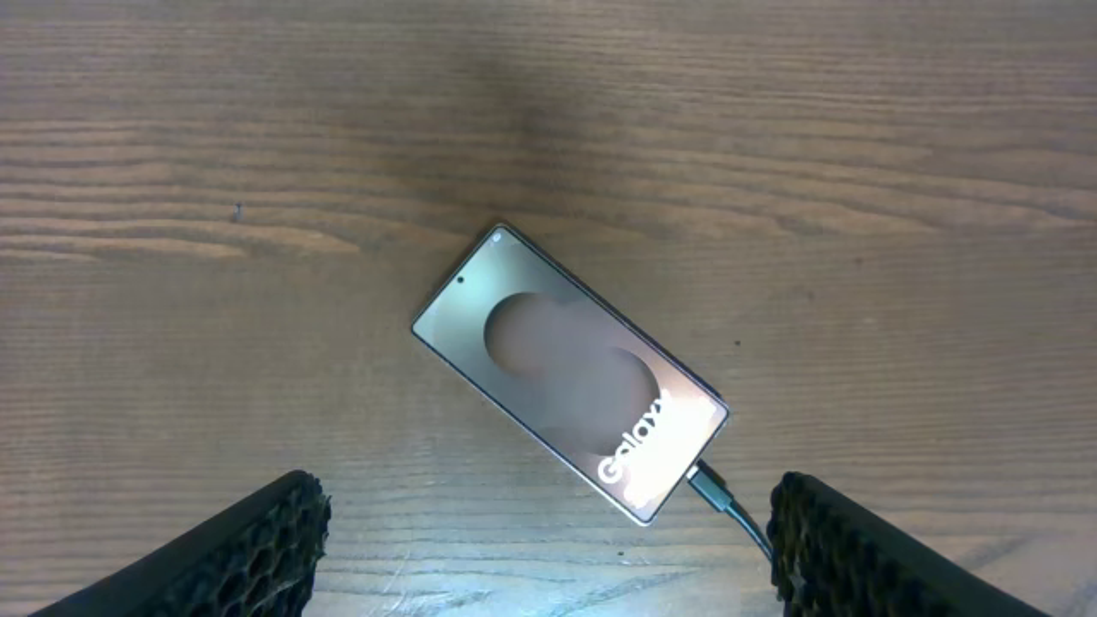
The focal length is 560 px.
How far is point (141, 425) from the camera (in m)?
0.28
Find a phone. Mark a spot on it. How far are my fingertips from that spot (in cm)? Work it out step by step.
Where the fingertips would meet: at (547, 506), depth: about 9.5 cm
Phone: at (535, 340), depth: about 29.4 cm
Forward = object depth - fingertip depth = 29.4 - 9.5 = 19.9 cm
Right of the fingertips: about -0.8 cm
Down from the fingertips: about -1.7 cm
Total distance = sqrt(forward^2 + right^2 + down^2) = sqrt(19.9^2 + (-0.8)^2 + (-1.7)^2) = 20.0 cm
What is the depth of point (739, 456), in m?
0.30
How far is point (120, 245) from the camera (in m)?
0.29
